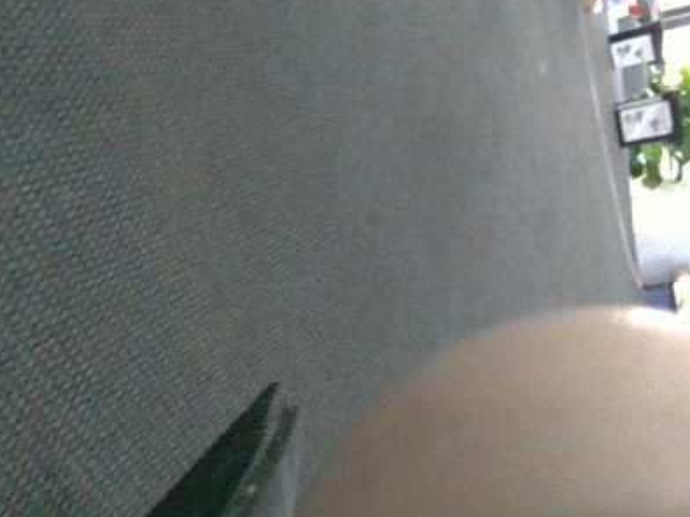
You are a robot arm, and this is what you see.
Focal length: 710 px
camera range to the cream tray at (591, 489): 2.4 inches.
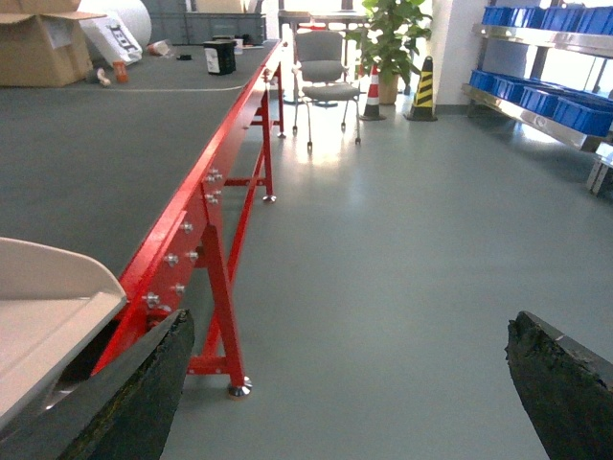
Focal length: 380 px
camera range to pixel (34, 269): 12.0 inches.
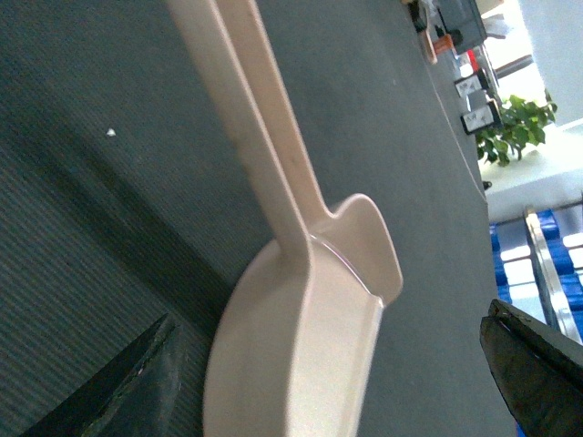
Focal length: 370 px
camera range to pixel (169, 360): 3.6 inches.
